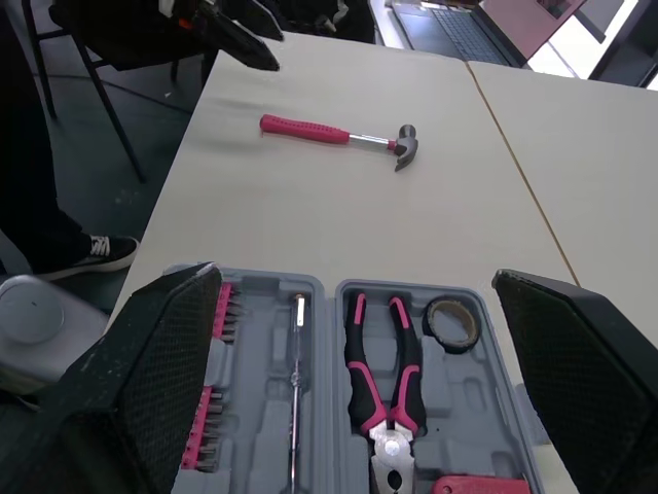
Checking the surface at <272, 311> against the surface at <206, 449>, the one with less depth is the surface at <206, 449>.
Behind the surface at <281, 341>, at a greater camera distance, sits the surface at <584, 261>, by 12 centimeters.
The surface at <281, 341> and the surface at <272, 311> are 3 centimeters apart.
